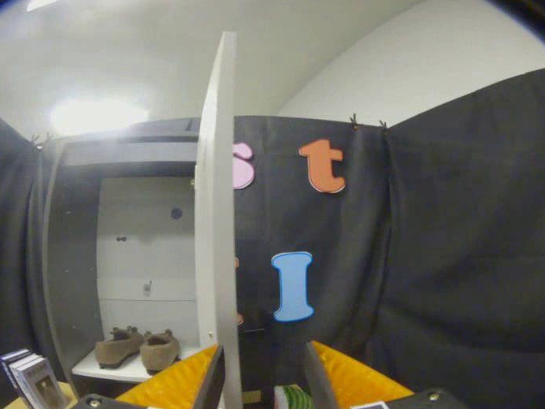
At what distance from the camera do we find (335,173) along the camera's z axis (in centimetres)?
109.9

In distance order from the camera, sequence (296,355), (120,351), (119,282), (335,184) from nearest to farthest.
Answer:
(120,351) → (119,282) → (296,355) → (335,184)

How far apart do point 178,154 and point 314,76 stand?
205.7cm

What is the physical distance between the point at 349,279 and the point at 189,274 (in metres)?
0.61

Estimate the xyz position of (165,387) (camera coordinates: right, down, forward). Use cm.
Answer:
(-4.7, 8.8, 7.7)

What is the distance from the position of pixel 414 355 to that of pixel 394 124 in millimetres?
1185

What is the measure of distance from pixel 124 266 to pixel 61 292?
0.29 m

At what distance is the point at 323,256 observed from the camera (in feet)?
3.25

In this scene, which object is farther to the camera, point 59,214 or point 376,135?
point 376,135

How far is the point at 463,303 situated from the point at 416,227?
387mm

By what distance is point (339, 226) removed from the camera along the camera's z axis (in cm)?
103.8

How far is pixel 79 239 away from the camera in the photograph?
1.850 ft

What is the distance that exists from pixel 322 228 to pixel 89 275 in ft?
2.83

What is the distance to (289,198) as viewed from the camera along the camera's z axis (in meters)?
1.03

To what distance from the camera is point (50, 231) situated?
40.4 cm

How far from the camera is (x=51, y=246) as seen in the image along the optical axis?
401 millimetres

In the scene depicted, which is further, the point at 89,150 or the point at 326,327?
the point at 326,327

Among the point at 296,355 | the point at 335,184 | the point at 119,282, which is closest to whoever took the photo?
the point at 119,282

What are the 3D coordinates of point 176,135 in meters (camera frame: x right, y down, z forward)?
(-0.205, -0.179, 0.523)

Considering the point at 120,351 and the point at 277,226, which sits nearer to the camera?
the point at 120,351

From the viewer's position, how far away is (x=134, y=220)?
75.1 centimetres

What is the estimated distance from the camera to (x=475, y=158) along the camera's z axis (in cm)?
69.4

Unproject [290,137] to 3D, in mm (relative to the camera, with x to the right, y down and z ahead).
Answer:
(79, -346, 1122)
